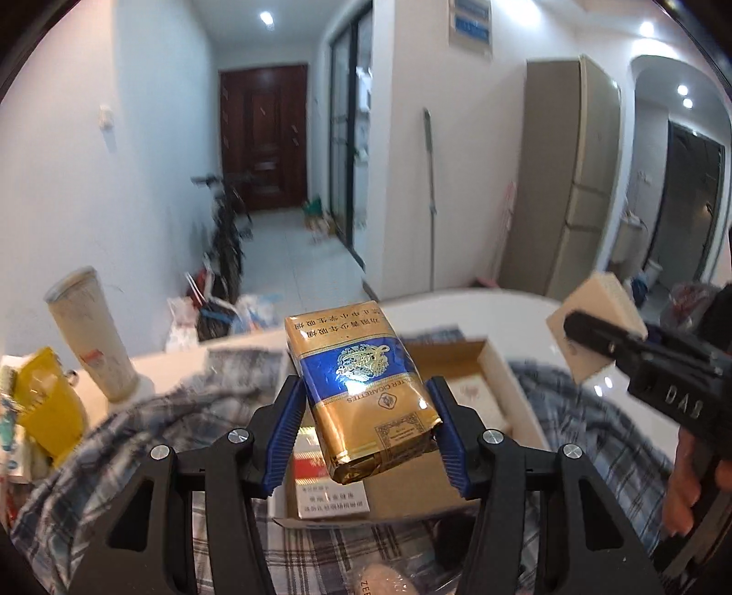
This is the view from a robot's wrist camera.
distance camera the point at (224,136)
Around 9.3 ft
How big is the depth gap between the point at (533,236) and the point at (162,433)?
Around 4.3 ft
distance the point at (162,433) and the point at (205,122)
Around 10.2 ft
Calculate the distance from the point at (397,79) to the point at (277,454).
Around 4.9 ft
Please compute the straight-line distance between the point at (224,136) and the point at (533,236).
Around 12.0 ft
Which is the far one, the point at (277,454) or the point at (205,122)?
The point at (205,122)
checking depth order, the point at (507,288) or the point at (397,79) nearer the camera?
The point at (397,79)
